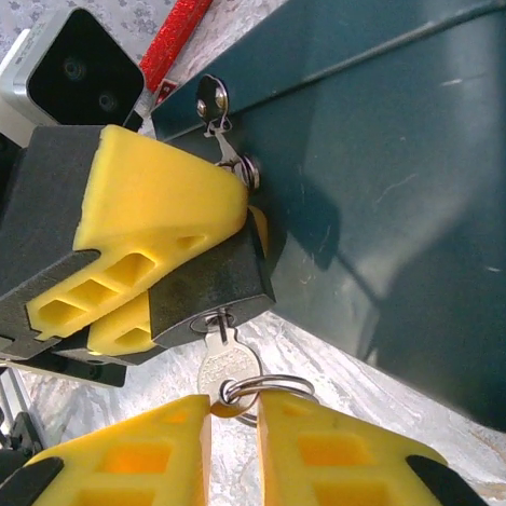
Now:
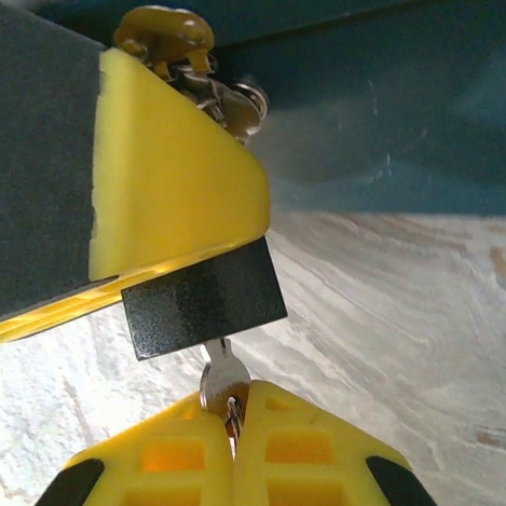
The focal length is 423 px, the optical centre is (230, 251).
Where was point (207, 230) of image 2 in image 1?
moved
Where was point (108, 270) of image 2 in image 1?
moved
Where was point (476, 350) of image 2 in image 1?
[447, 424]
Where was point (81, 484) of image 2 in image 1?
on the gripper
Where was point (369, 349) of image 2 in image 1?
[385, 417]
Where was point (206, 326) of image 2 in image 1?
moved
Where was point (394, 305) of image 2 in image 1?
[401, 390]
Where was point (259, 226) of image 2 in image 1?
moved
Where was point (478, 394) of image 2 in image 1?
[447, 452]
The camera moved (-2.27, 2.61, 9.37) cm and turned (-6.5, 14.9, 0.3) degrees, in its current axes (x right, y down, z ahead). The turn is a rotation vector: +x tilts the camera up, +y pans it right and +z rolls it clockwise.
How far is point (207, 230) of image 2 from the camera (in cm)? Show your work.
Same point in image 1: it moved, so can't triangulate
Depth ≈ 6.2 cm
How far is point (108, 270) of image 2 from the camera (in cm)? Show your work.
Same point in image 1: it moved, so can't triangulate
Depth ≈ 5.0 cm
